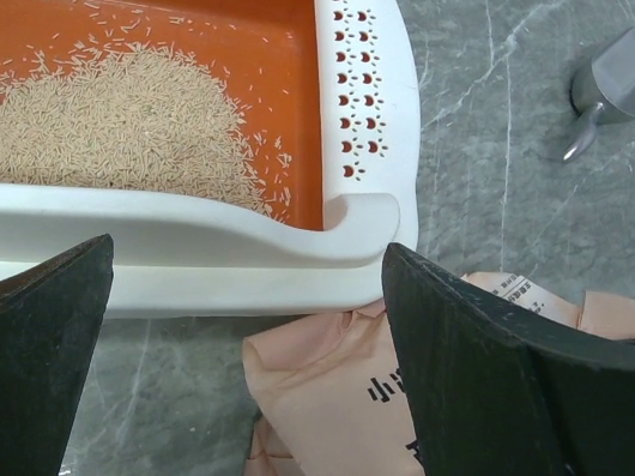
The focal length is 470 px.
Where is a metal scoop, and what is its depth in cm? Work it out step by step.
Location: (611, 85)
Edge pixels: (584, 66), (621, 121)
Span in pixels = sqrt((621 - 584)^2 + (121 - 66)^2) = 66 px
Real span: about 6.6 cm
Depth = focal length * real span / span in pixels = 470 * 6.6 / 66 = 47.0 cm
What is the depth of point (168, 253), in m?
0.220
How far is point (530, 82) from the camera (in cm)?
49.5
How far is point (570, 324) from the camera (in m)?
0.305
